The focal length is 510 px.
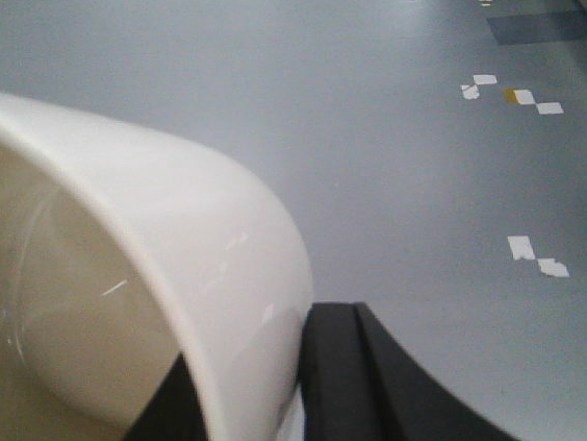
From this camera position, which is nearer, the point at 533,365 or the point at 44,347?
the point at 44,347

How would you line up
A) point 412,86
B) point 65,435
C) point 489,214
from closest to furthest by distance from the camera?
1. point 65,435
2. point 489,214
3. point 412,86

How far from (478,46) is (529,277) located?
888 millimetres

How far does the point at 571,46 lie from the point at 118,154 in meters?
1.894

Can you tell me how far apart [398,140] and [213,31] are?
2.912 feet

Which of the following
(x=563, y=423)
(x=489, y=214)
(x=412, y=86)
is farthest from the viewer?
(x=412, y=86)

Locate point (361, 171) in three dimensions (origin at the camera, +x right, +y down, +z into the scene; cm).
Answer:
(19.0, -13.7, 143.6)

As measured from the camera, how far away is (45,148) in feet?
0.253

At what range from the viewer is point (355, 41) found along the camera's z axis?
5.926 ft

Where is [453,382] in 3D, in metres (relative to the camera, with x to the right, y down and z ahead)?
(0.306, 0.309, 1.016)

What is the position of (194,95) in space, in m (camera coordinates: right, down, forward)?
(-0.334, -0.422, 1.715)

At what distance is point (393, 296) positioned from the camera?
119.0cm

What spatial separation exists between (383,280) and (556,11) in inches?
48.59

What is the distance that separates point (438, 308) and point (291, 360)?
1116 millimetres

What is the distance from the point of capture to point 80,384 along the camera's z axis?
0.544 feet

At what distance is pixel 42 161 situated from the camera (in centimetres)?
7.6

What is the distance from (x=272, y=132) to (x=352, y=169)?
0.292m

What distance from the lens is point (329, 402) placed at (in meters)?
0.088

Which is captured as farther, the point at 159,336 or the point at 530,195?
the point at 530,195

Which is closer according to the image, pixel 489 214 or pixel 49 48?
pixel 489 214

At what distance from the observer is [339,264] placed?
1.258 metres

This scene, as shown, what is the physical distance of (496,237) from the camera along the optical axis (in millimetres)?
1255

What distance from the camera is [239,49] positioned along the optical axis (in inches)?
72.73
